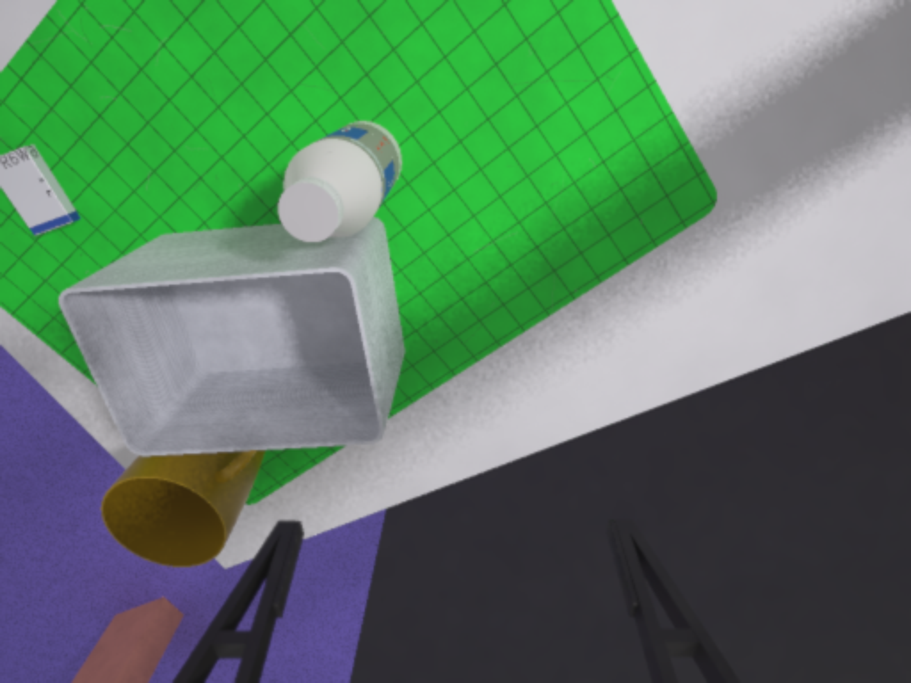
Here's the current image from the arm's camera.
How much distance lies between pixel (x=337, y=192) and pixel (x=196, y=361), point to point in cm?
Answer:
Approximately 28.8 cm
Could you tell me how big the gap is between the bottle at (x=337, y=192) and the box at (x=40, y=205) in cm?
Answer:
Approximately 20.9 cm
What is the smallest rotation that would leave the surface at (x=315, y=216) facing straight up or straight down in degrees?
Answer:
Approximately 0°
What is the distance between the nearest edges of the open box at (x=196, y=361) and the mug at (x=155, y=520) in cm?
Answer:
Approximately 1.5 cm
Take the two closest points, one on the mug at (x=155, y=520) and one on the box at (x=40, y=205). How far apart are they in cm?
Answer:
Approximately 17.7 cm
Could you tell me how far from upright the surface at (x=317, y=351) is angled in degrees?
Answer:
Approximately 90°
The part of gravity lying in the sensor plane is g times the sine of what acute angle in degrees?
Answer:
Approximately 28°
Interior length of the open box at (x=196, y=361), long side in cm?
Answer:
Approximately 18.4 cm
